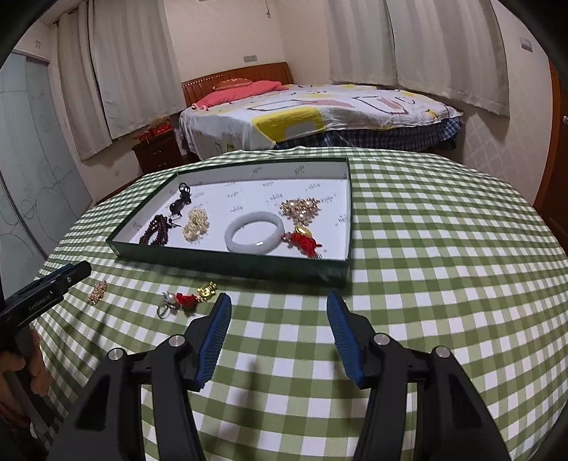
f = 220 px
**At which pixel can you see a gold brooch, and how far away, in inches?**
(301, 209), 10.4 in

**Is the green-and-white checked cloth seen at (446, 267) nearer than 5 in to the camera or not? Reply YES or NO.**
NO

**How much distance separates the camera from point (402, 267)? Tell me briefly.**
Depth: 7.4 in.

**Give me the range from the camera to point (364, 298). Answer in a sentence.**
The camera is 6.7 in from point (364, 298).

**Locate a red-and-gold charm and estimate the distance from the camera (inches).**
(303, 241), 8.6 in

